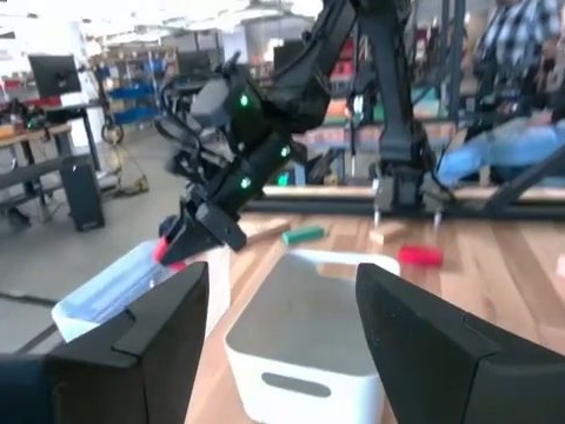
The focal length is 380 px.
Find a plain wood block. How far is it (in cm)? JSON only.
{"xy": [389, 230], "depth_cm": 67.3}
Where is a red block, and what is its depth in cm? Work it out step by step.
Location: (418, 254)
Edges: (398, 253), (442, 257)
Size in pixels = sqrt((442 - 398)^2 + (257 - 253)^2) = 44 px
True size: about 6.3 cm
Depth = focal length * true size / size in pixels = 380 * 6.3 / 44 = 54.4 cm
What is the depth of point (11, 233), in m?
3.438
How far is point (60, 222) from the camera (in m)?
3.619
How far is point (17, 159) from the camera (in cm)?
384.7
